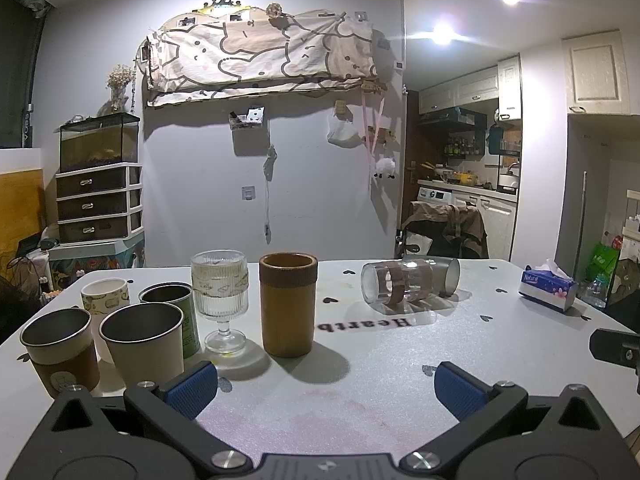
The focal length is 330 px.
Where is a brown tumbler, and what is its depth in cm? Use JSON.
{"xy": [288, 274], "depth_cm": 37.5}
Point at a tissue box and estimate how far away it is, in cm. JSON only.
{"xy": [543, 286], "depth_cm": 57.3}
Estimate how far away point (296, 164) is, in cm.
128.2
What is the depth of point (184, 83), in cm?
103.1
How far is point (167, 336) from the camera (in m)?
0.25
